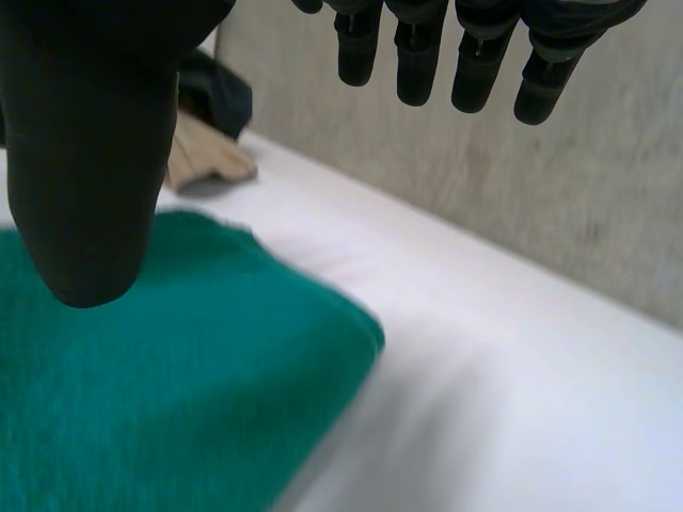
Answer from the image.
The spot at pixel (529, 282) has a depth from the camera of 0.52 m.
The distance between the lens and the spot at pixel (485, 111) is 0.60 m.
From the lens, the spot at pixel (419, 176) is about 0.67 m away.
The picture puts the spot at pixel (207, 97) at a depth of 0.55 m.
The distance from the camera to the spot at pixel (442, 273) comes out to 0.46 m.
